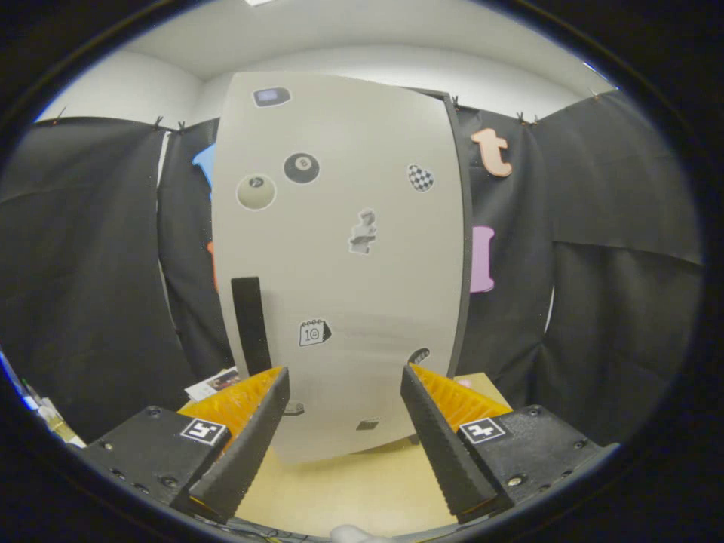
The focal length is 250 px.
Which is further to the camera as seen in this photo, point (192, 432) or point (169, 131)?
point (169, 131)

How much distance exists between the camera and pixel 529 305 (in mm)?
972

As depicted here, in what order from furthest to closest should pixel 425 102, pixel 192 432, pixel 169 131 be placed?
pixel 169 131 → pixel 425 102 → pixel 192 432

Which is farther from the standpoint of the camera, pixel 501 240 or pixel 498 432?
pixel 501 240

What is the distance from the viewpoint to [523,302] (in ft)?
3.190

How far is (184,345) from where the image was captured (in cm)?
89.6

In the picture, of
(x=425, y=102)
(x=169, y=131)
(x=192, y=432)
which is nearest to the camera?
(x=192, y=432)

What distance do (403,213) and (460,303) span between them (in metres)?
0.199

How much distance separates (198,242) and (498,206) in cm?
129.0

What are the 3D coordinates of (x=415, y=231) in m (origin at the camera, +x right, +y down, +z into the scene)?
(0.076, -0.064, 0.337)

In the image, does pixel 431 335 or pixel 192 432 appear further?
pixel 431 335

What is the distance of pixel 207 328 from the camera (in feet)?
2.927

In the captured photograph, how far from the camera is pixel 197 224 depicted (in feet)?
2.866

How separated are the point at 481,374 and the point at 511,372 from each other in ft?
1.119

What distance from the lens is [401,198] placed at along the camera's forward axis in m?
0.322

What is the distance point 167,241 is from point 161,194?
0.915ft

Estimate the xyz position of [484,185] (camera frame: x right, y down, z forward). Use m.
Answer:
(0.528, -0.422, 0.903)

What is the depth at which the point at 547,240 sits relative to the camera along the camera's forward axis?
922 millimetres

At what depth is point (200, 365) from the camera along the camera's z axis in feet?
2.972

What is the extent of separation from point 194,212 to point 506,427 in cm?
118.1

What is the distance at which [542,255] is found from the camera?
93.3 cm

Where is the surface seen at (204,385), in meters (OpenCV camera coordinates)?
(-0.500, 0.420, 0.593)

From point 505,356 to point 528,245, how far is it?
24.44 inches
